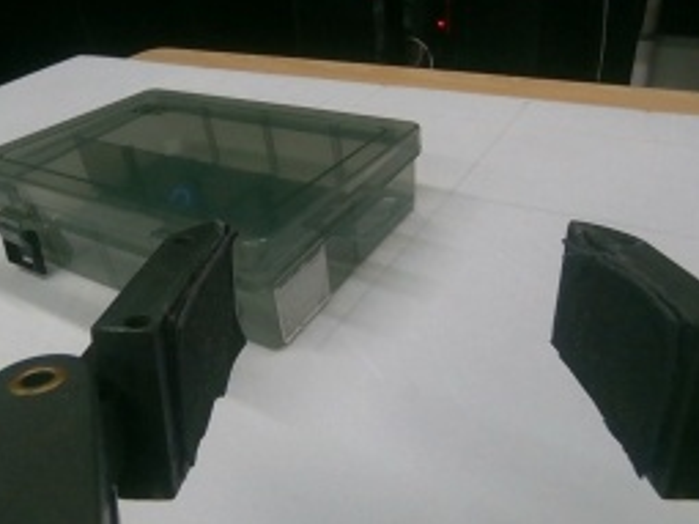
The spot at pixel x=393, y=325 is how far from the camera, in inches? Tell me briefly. In this image, the depth of the spot at pixel x=393, y=325 is roughly 9.7 in.
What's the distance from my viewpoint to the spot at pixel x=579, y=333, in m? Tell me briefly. The spot at pixel x=579, y=333 appears at a camera distance of 0.095 m.
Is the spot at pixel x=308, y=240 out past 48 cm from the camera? no
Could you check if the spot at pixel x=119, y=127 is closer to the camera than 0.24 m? no
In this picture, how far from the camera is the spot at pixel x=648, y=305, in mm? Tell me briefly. The estimated depth of the spot at pixel x=648, y=305 from the camera is 78 mm.
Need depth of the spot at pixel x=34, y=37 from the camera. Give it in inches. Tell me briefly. The spot at pixel x=34, y=37 appears at a camera distance of 49.4 in.
